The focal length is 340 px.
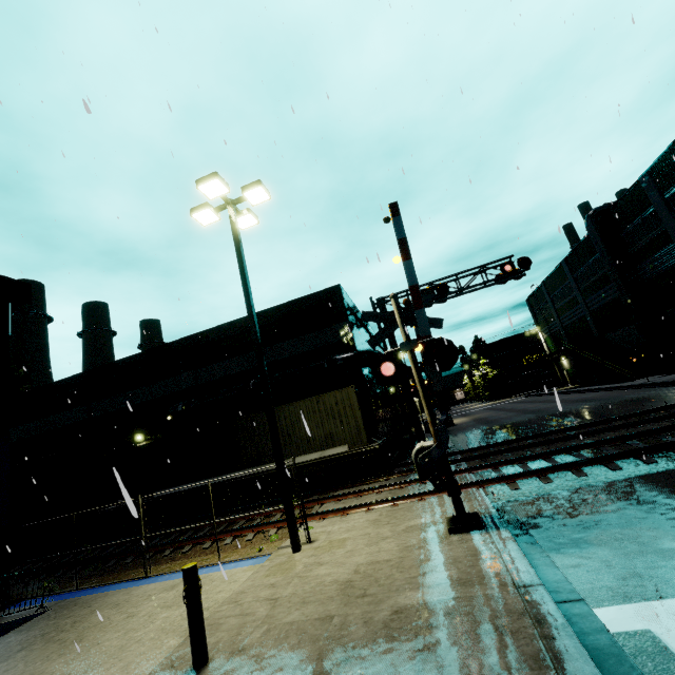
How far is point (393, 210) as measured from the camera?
8.59m

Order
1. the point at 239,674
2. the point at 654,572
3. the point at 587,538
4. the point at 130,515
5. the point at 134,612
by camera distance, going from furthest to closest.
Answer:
1. the point at 130,515
2. the point at 134,612
3. the point at 587,538
4. the point at 654,572
5. the point at 239,674

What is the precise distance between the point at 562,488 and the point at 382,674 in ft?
22.4

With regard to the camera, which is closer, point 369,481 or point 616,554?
point 616,554

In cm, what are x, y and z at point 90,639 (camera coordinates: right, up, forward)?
(-465, -568, 634)

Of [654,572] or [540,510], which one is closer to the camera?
[654,572]

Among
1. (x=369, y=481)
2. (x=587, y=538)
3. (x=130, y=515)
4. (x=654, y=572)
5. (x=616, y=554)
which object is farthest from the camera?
(x=130, y=515)

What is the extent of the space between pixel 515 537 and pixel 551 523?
967 millimetres

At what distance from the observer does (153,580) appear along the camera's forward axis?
891cm

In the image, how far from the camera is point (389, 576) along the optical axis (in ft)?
18.4

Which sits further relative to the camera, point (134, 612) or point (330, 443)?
point (330, 443)

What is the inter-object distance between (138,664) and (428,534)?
5298 millimetres

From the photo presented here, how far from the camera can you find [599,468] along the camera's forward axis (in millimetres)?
8680

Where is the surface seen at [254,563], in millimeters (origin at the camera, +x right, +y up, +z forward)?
(-2012, -5499, 8203)

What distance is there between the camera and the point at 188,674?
434 centimetres

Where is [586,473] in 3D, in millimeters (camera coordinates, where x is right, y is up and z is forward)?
(6392, -3473, 8648)

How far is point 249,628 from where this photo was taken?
5098 mm

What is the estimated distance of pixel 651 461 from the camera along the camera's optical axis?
27.0ft

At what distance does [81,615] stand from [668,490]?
12.9m

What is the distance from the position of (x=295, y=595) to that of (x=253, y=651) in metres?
1.37

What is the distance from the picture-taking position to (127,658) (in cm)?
532

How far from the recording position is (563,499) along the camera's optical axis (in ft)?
25.4

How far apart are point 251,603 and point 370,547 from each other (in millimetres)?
2492
